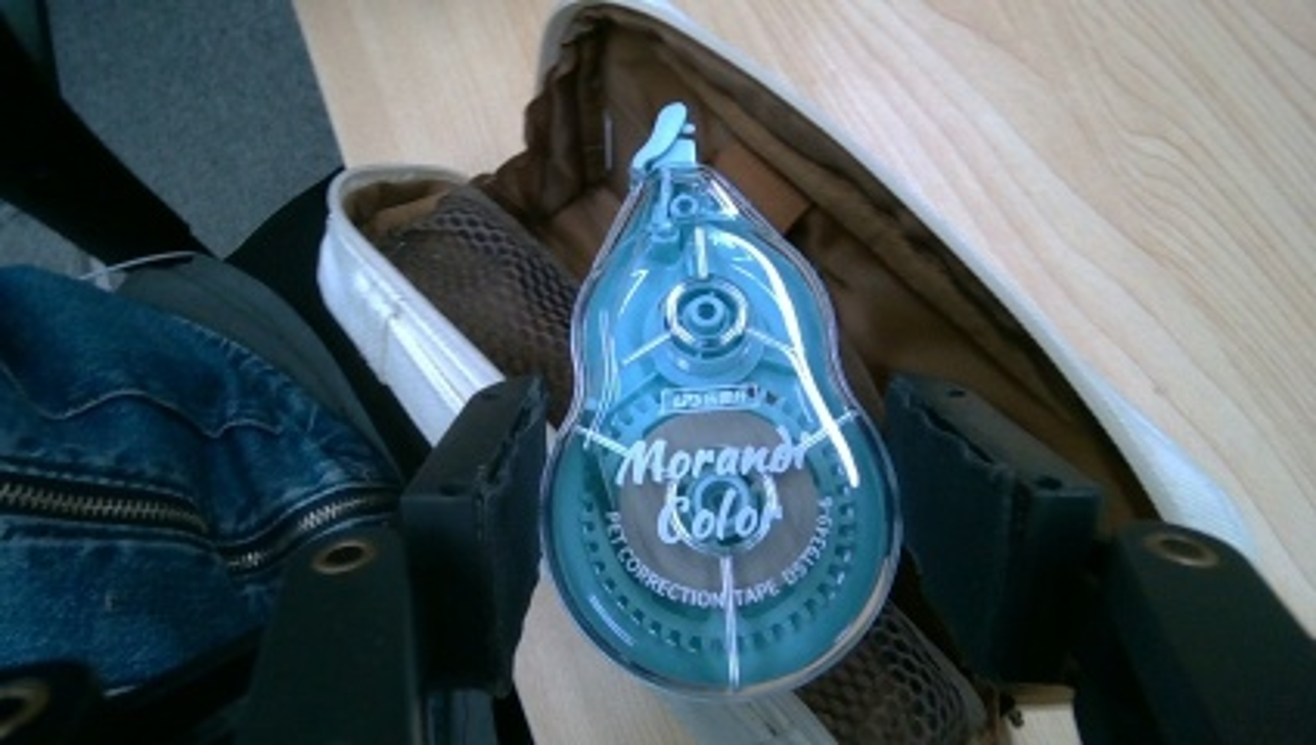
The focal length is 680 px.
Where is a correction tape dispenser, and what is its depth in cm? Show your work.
Location: (724, 519)
Endpoints: (551, 463), (836, 357)
Size in the image = sqrt((836 - 551)^2 + (463 - 357)^2) = 304 px
True size ≈ 4.3 cm
Distance = focal length * true size / size in the image = 680 * 4.3 / 304 = 9.6 cm
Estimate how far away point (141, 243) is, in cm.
43.3
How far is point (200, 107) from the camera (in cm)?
111.6
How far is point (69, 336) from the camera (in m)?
0.235
